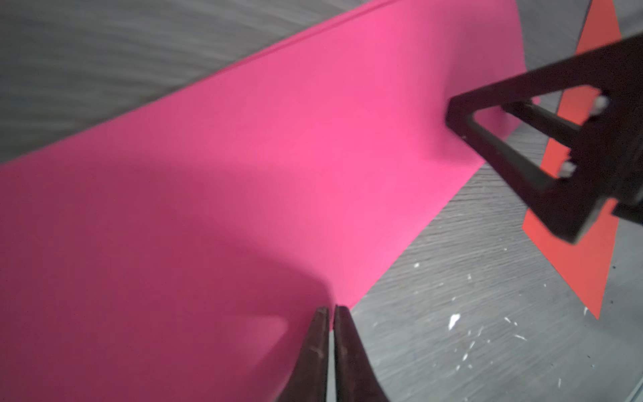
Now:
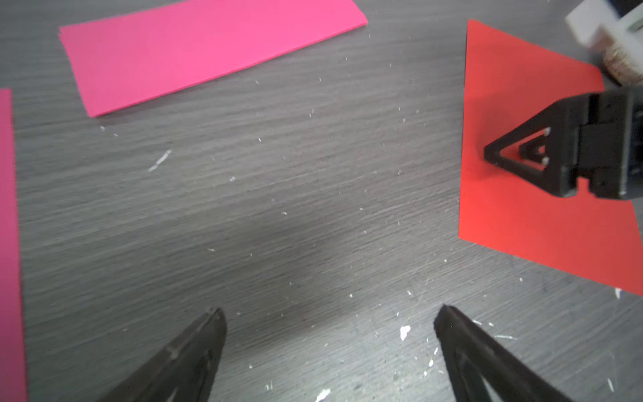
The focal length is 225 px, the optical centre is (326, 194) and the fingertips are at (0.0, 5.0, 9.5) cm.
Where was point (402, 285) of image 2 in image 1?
[465, 266]
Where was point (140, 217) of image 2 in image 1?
out of view
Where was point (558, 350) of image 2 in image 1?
[544, 353]
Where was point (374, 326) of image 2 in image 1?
[430, 309]
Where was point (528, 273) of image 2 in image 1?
[550, 280]
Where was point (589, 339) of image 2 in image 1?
[562, 346]
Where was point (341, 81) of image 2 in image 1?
out of view
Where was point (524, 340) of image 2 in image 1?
[530, 341]
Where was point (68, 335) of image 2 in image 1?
out of view
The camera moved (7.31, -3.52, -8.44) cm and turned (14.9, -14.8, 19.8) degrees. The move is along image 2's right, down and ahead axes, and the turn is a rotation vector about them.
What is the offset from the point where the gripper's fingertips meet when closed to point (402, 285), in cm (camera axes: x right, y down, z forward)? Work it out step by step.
Match in image 1: (465, 266)
Lens distortion: small
Corrected for the turn = (465, 266) rotated by (-14.9, 14.8, -19.8) degrees = (625, 279)
Shift in x = 625 - 402 = 223 px
Pixels from centre = 625 - 326 = 299 px
Depth = (focal length * move right - pixels from centre * move ahead) / shift = (225 * 7.31 - 299 * (-8.44)) / 223 = (1644.75 - (-2523.56)) / 223 = 4168.31 / 223 = 18.7 cm
Right of the camera ≈ 6.3 cm
Down from the camera ≈ 7.1 cm
Offset = (right, down, depth) - fingertips = (6.3, 7.1, 18.7) - (0.0, 5.0, 9.5) = (6.3, 2.1, 9.2) cm
Between the fingers? no
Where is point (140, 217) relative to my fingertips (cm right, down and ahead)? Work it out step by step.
Match in image 1: out of view, so can't triangulate
Depth by eye ≈ 17.2 cm
Right of the camera = (x - centre x) * depth / focal length = (140 - 326) * 17.2 / 225 = -14.2 cm
Down from the camera = (y - centre y) * depth / focal length = (217 - 194) * 17.2 / 225 = 1.8 cm
Offset = (right, down, depth) - fingertips = (-14.2, 1.8, 17.2) - (0.0, 5.0, 9.5) = (-14.2, -3.2, 7.7) cm
Between the fingers? no
